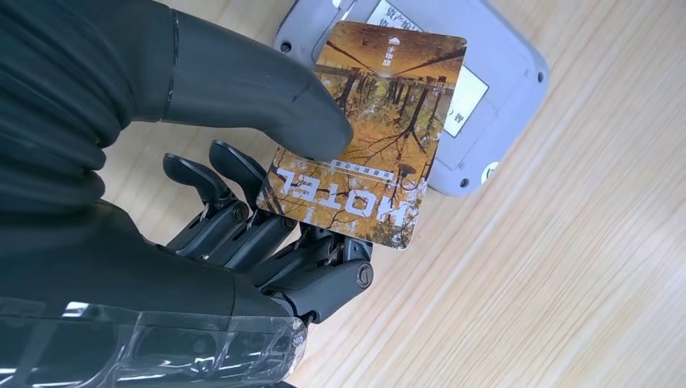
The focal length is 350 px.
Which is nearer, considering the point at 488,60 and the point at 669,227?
the point at 488,60

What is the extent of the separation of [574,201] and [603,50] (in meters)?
0.095

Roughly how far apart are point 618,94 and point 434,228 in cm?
14.7

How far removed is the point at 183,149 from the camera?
0.190 meters

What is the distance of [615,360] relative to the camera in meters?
0.258

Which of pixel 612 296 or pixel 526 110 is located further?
pixel 612 296

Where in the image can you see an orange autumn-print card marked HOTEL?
(374, 133)

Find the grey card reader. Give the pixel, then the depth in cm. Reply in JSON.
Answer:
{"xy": [485, 97], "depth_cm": 17.6}

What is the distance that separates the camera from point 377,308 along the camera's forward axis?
21.7 cm

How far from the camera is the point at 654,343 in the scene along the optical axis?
0.261 metres

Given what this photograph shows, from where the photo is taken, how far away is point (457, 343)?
23.2 cm

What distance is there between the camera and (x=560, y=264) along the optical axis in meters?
0.235

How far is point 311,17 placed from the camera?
0.518 ft

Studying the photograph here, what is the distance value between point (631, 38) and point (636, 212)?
0.114 m

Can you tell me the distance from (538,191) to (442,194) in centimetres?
6.7

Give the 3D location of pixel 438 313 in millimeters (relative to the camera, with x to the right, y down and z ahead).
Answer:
(62, 74, 225)

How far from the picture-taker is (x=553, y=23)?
0.204 meters

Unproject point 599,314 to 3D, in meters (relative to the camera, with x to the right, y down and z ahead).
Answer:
(0.185, 0.083, 0.248)
